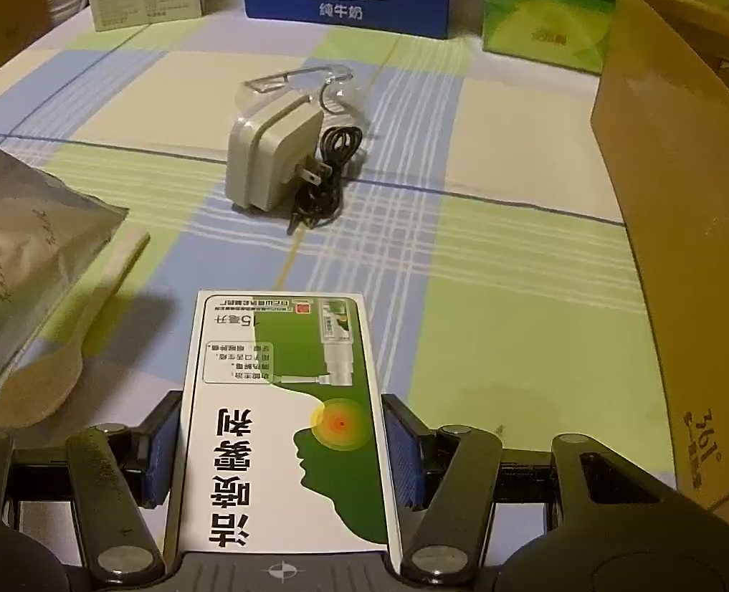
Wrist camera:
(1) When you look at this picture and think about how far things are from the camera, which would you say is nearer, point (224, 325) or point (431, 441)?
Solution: Point (431, 441)
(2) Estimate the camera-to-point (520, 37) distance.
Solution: 468 mm
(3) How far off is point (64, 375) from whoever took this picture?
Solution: 221 mm
